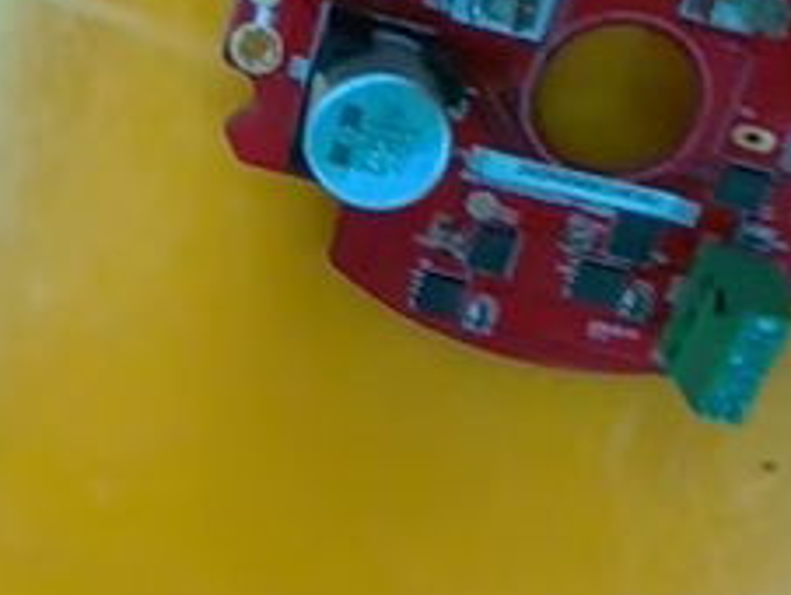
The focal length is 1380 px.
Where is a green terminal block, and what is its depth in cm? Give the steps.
Location: (722, 334)
Edge pixels: (696, 412), (758, 256)
Apparent size = √((758 - 696)² + (412 - 256)²) = 168 px
Actual size ≈ 2.0 cm
Depth = focal length × actual size / apparent size = 1380 × 2.0 / 168 = 16.4 cm
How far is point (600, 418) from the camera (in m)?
0.178
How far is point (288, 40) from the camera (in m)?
0.163
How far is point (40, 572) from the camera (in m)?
0.189
